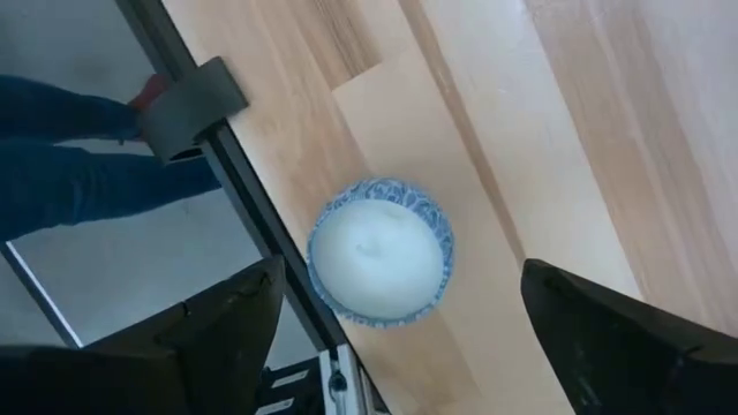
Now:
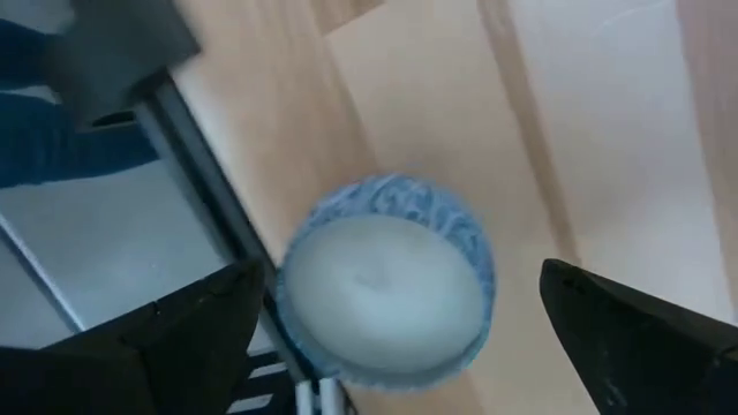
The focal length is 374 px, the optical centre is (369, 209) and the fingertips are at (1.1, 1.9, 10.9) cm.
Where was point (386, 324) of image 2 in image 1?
[380, 279]
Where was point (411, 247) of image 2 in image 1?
[391, 219]
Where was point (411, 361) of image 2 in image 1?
[400, 308]
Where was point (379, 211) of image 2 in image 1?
[371, 197]
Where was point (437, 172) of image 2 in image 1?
[411, 176]
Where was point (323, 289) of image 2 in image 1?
[336, 257]
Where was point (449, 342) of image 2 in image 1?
[424, 289]
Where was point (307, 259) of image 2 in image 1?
[325, 236]
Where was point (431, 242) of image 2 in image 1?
[404, 214]
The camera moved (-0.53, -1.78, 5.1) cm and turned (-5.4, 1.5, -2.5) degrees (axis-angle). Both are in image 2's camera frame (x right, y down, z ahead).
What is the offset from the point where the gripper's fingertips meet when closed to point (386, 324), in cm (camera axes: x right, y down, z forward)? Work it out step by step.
Match in image 1: (380, 279)
Lens distortion: small
Corrected for the turn = (380, 279) rotated by (5.4, -1.5, 2.5) degrees = (368, 243)
Disparity in y = 243 - 324 = -81 px
Pixels from centre = 243 - 209 = 34 px
Depth = (focal length * move down - pixels from centre * move ahead) / disparity = (374 * (-1.78) - 34 * 5.1) / (-81) = (-665.72 - 173.4) / (-81) = -839.12 / (-81) = 10.4 cm
Right of the camera = (x - centre x) * depth / focal length = (386 - 369) * 10.4 / 374 = 0.5 cm
Down from the camera = (y - centre y) * depth / focal length = (324 - 209) * 10.4 / 374 = 3.2 cm
From the fingertips = (right, down, depth) - fingertips = (0.5, 3.2, 10.4) - (1.1, 1.9, 10.9) = (-0.6, 1.3, -0.5) cm
If I closed now, would that point be between the fingertips? maybe
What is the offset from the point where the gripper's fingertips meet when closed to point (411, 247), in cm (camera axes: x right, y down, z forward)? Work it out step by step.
Match in image 1: (391, 219)
Lens distortion: small
Corrected for the turn = (391, 219) rotated by (5.4, -1.5, 2.5) degrees = (382, 184)
Disparity in y = 184 - 247 = -63 px
Pixels from centre = 184 - 209 = -25 px
Depth = (focal length * move down - pixels from centre * move ahead) / disparity = (374 * (-1.78) - (-25) * 5.1) / (-63) = (-665.72 - (-127.5)) / (-63) = -538.22 / (-63) = 8.5 cm
Right of the camera = (x - centre x) * depth / focal length = (411 - 369) * 8.5 / 374 = 1.0 cm
Down from the camera = (y - centre y) * depth / focal length = (247 - 209) * 8.5 / 374 = 0.9 cm
From the fingertips = (right, down, depth) - fingertips = (1.0, 0.9, 8.5) - (1.1, 1.9, 10.9) = (-0.1, -1.0, -2.4) cm
If I closed now, would that point be between the fingertips? maybe
